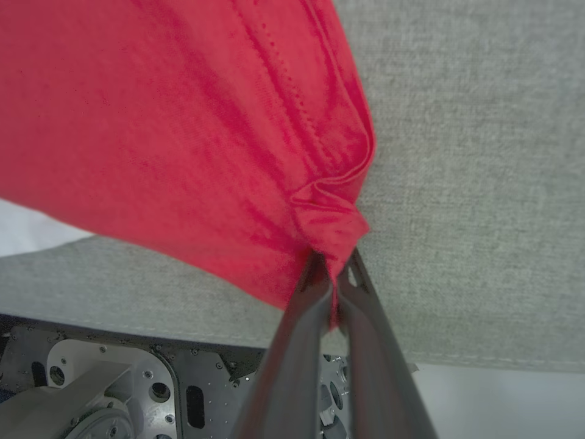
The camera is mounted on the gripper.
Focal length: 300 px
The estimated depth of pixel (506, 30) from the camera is seven centimetres.
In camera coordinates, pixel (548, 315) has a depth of nine centimetres.
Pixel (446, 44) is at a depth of seven centimetres.
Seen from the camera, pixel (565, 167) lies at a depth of eight centimetres.
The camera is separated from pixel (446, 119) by eight centimetres.
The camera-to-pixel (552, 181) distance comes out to eight centimetres.
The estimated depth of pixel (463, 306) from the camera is ten centimetres.
